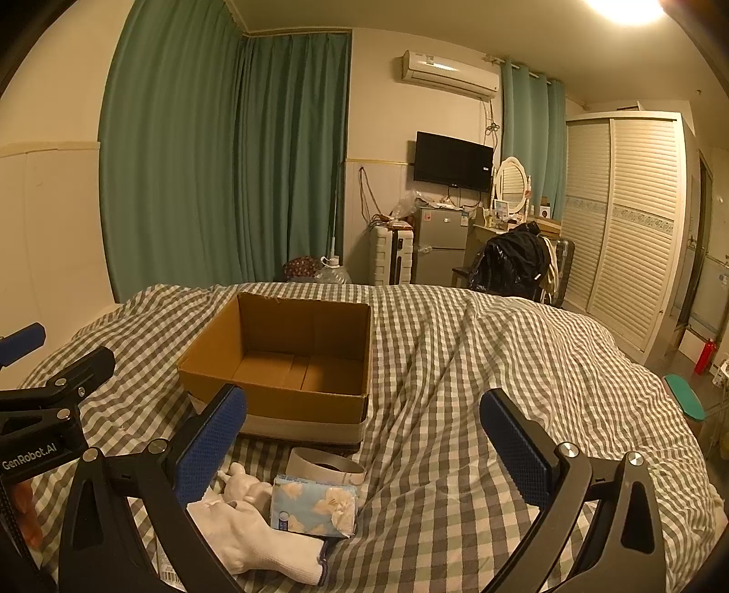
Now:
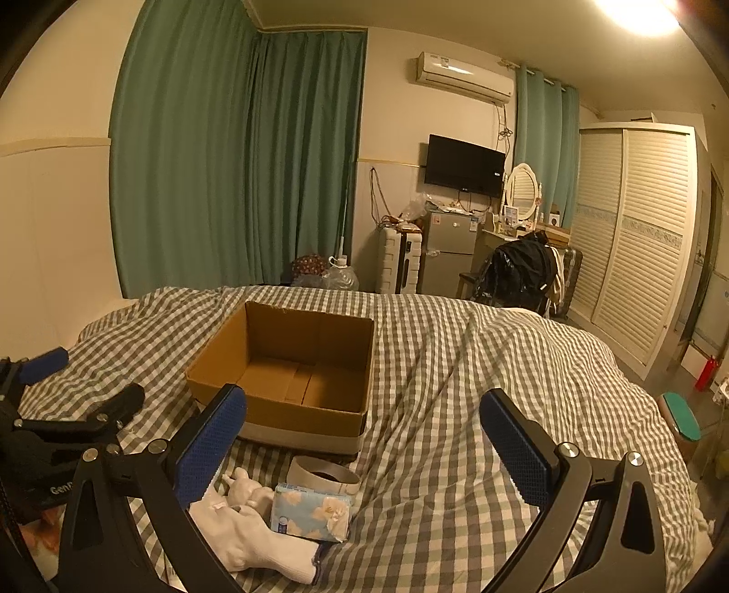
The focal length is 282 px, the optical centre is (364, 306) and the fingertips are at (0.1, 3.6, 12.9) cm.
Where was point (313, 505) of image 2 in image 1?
[315, 498]
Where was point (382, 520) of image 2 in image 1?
[391, 510]
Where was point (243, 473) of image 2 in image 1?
[239, 468]
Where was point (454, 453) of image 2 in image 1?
[463, 434]
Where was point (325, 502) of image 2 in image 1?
[328, 494]
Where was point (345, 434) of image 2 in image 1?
[346, 422]
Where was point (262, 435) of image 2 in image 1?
[258, 427]
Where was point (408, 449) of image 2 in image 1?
[413, 435]
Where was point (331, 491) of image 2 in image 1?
[333, 481]
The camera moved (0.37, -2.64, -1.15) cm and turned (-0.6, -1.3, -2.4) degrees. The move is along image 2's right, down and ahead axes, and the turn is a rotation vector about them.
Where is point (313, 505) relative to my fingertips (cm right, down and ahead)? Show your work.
Match in image 1: (315, 498)
Lens distortion: too large to triangulate
Depth by eye ≈ 21.1 cm
Right of the camera ≈ -4.8 cm
Down from the camera ≈ 18.6 cm
From the fingertips = (right, down, depth) − fingertips = (-4.8, 18.6, 21.1) − (0.1, 3.6, 12.9) = (-4.9, 15.0, 8.2) cm
Is that point where the fingertips would close? no
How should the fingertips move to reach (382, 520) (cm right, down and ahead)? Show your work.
Match in image 1: (391, 510)
Lens distortion: too large to triangulate
Depth by eye ≈ 20.2 cm
Right of the camera ≈ 1.6 cm
Down from the camera ≈ 19.5 cm
From the fingertips = (right, down, depth) − fingertips = (1.6, 19.5, 20.2) − (0.1, 3.6, 12.9) = (1.5, 15.9, 7.3) cm
Is that point where the fingertips would close? no
